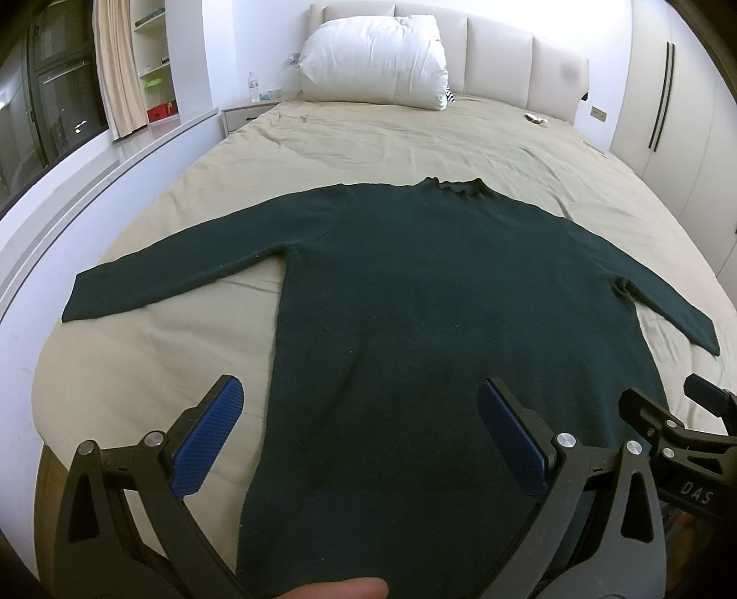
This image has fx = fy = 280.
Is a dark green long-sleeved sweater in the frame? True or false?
true
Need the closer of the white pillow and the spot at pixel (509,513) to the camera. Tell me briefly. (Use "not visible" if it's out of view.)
The spot at pixel (509,513) is closer to the camera.
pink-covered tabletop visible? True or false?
false
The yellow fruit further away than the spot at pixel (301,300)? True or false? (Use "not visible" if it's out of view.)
not visible
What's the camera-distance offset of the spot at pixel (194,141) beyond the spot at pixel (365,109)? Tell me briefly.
Close to 15 in.
